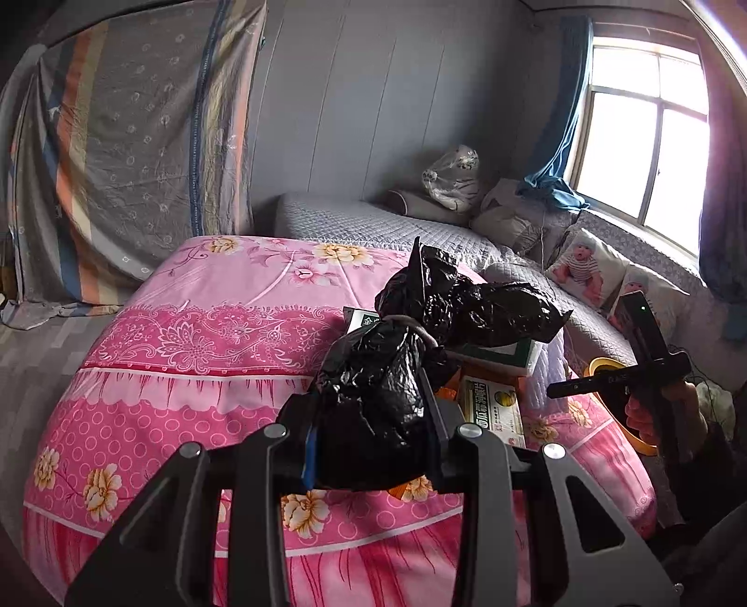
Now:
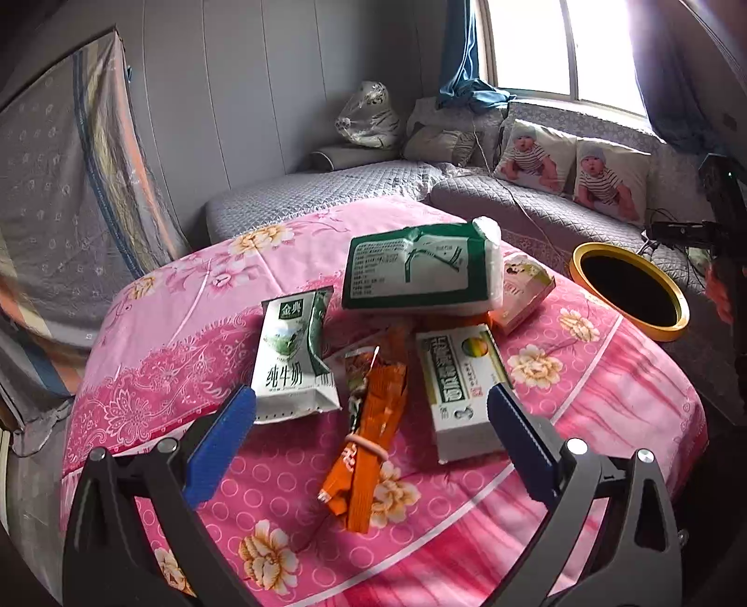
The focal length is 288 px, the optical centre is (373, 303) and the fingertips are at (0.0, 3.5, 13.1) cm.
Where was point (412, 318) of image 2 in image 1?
[463, 363]
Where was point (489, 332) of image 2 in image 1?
[514, 392]
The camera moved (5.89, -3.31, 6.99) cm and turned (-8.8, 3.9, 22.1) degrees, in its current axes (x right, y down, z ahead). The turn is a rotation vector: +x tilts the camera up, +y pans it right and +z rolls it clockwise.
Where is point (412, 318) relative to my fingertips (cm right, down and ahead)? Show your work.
In image 1: (463, 363)
Lens distortion: too large to triangulate
Depth by eye ≈ 28.2 cm
Right of the camera = (x - centre x) × depth / focal length = (412 - 373) × 28.2 / 288 = 3.8 cm
Down from the camera = (y - centre y) × depth / focal length = (318 - 303) × 28.2 / 288 = 1.5 cm
Offset = (right, down, depth) - fingertips = (3.8, 1.5, 28.2) - (0.0, 3.5, 13.1) = (3.8, -2.0, 15.1) cm
Would the fingertips close on that exact spot? no
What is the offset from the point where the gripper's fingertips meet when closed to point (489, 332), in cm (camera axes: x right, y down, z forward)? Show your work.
In image 1: (514, 392)
Lens distortion: too large to triangulate
Depth by eye ≈ 24.0 cm
Right of the camera ≈ 10.3 cm
Down from the camera ≈ 2.5 cm
Offset = (right, down, depth) - fingertips = (10.3, 2.5, 24.0) - (0.0, 3.5, 13.1) = (10.3, -1.0, 10.9) cm
Would the fingertips close on that exact spot? no
